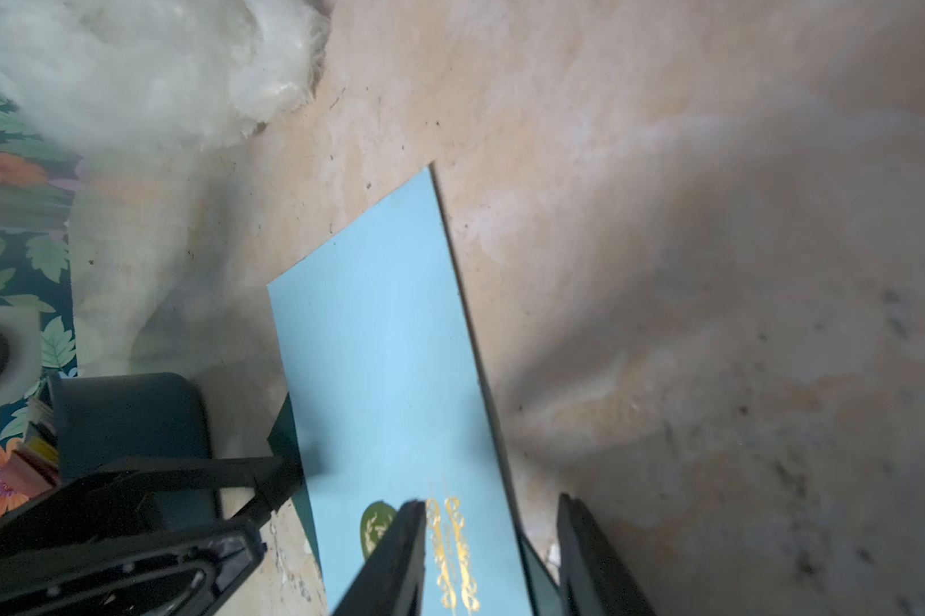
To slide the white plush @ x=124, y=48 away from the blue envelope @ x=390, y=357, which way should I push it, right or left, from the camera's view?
left

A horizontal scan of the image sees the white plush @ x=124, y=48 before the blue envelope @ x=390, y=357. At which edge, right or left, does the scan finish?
right

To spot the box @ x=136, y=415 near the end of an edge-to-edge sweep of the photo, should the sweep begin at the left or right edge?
right

